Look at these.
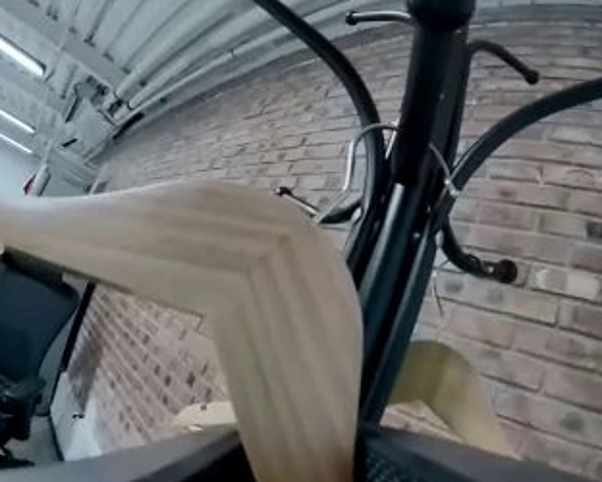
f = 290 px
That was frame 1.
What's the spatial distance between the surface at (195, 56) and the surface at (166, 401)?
~1.79 m.
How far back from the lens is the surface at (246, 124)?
~1.28 m.
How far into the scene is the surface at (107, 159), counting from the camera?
~3.17 m.
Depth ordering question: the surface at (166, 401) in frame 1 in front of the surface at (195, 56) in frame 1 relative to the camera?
Yes.
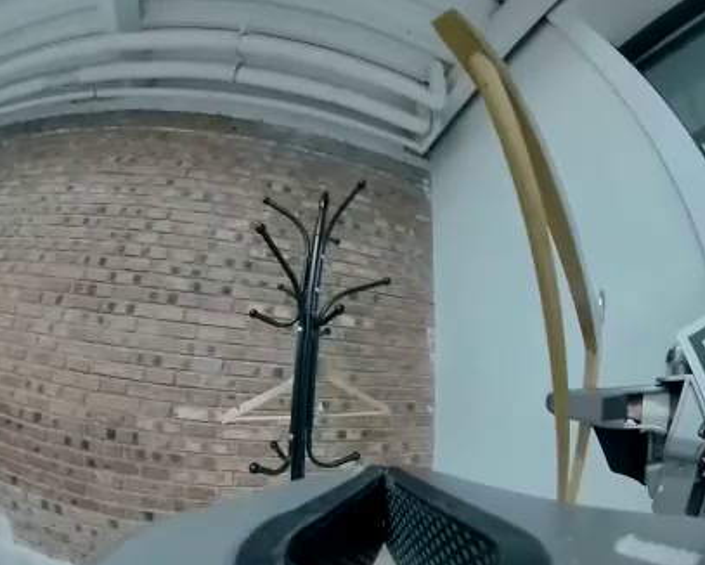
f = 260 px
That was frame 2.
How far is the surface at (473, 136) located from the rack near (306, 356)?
~1.31 m.
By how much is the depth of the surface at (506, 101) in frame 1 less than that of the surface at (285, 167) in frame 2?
0.62 m.
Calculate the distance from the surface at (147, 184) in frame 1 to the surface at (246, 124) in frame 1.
~0.87 m.
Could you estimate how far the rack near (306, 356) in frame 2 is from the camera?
~0.56 m.
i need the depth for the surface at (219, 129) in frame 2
~1.21 m.
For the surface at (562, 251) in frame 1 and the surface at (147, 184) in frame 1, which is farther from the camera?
The surface at (147, 184) in frame 1.
